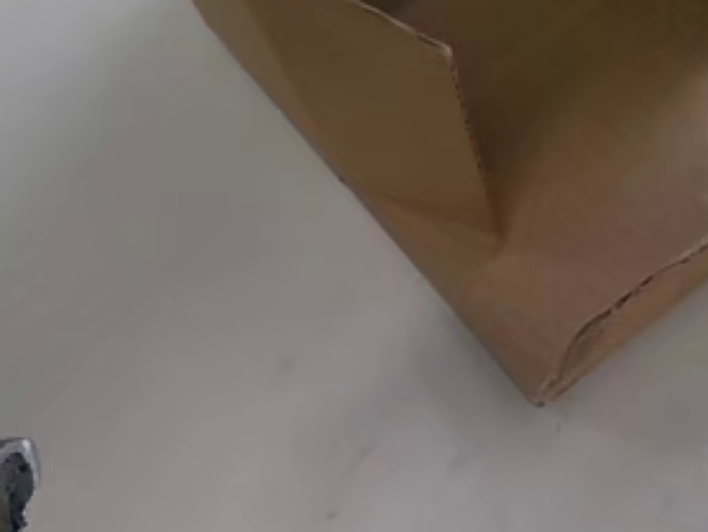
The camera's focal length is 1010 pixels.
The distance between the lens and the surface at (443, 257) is 18.4 cm.
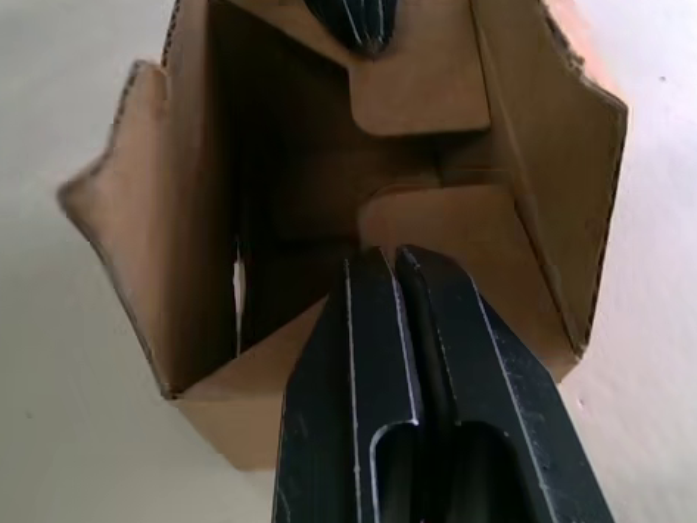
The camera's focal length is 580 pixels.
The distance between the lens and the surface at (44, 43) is 21.1 cm.
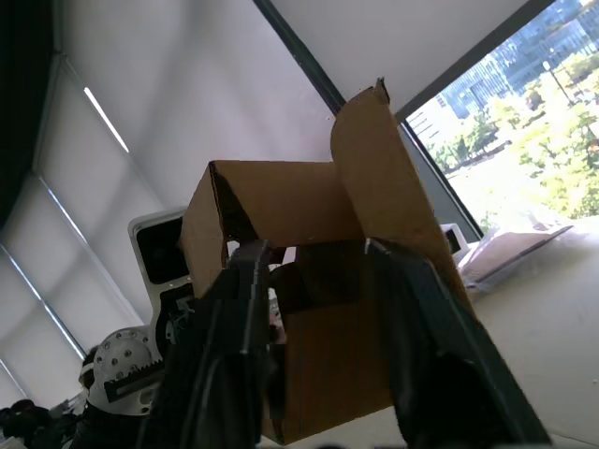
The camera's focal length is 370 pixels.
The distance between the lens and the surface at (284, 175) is 12.5 cm.
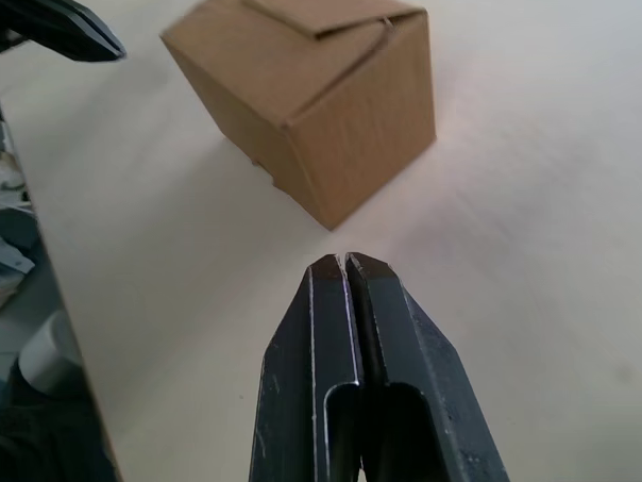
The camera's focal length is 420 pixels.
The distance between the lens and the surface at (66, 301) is 22.1 cm.
